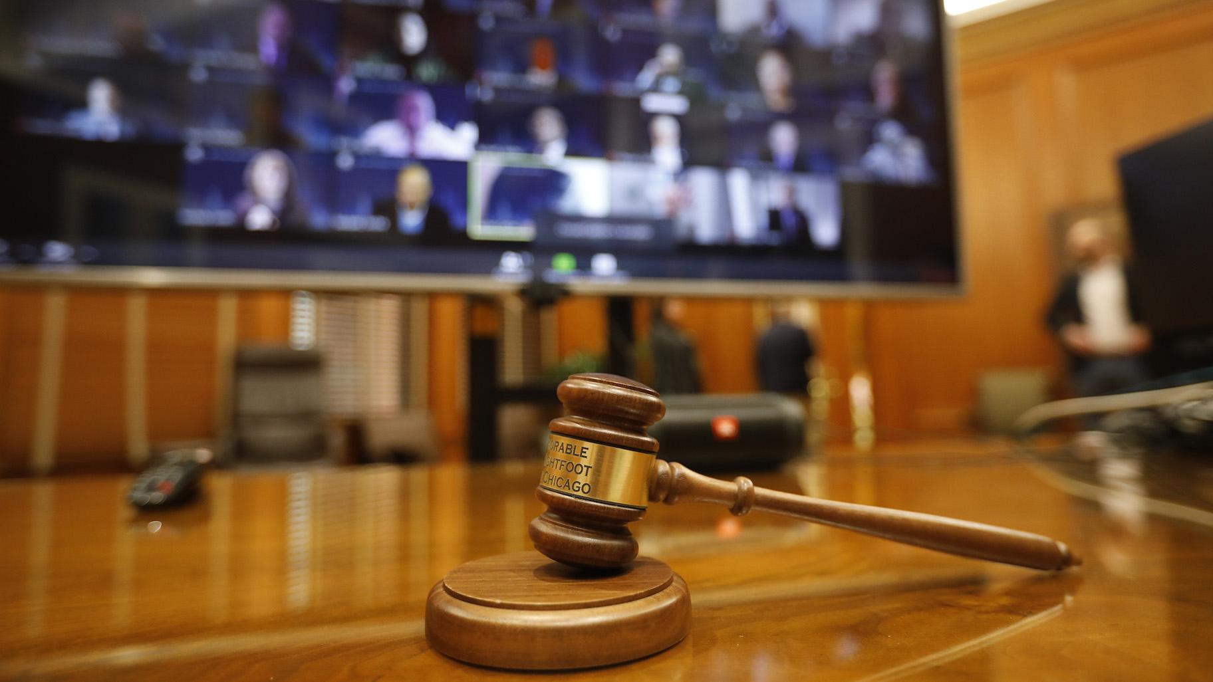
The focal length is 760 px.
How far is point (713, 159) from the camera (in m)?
0.892
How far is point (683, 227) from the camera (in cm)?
87.7
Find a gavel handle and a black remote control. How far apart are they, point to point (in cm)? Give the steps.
Gavel handle: at (864, 518), depth ≈ 35.7 cm
Black remote control: at (169, 480), depth ≈ 63.6 cm
Gap in the image plane ≈ 48.9 cm
Depth gap = 63.6 - 35.7 = 27.9 cm
Total distance = √(gap in the image plane² + depth gap²) = √(48.9² + 27.9²) = 56.3 cm
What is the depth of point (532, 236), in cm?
83.5
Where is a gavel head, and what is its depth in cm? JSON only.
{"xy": [596, 471], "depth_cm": 32.2}
